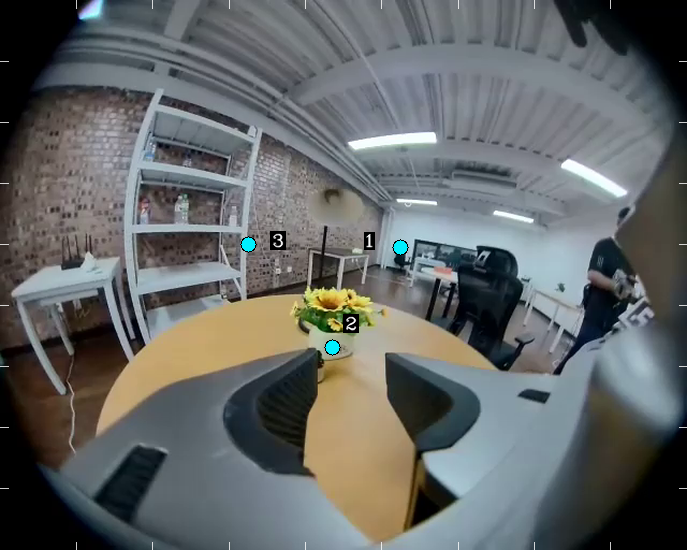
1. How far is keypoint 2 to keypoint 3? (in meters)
2.15 m
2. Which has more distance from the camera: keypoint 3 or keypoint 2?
keypoint 3
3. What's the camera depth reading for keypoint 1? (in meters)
5.61 m
